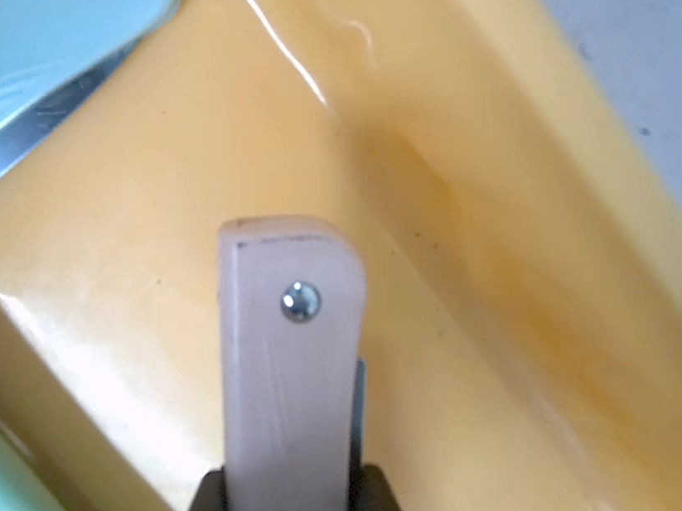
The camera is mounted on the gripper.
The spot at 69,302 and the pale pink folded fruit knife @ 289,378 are 2.3 inches apart.
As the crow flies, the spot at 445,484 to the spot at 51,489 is 3.5 inches.
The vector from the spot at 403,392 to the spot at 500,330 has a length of 1.0 inches.
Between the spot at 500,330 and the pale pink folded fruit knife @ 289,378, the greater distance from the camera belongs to the spot at 500,330.
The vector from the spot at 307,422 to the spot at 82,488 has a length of 2.8 inches.
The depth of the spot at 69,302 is 4.6 inches.
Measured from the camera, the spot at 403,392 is 5.1 inches away.
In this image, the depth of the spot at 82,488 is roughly 5.0 inches.
